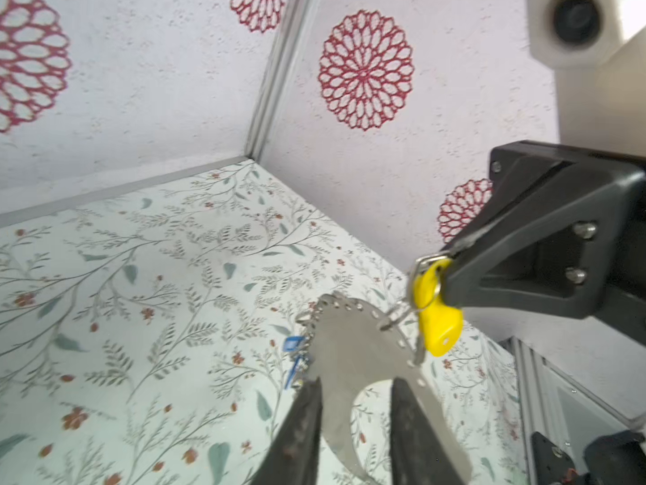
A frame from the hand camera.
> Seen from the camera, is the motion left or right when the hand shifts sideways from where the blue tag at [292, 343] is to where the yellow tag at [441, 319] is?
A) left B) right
B) right
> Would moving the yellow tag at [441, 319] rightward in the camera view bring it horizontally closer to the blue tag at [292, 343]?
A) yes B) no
B) no
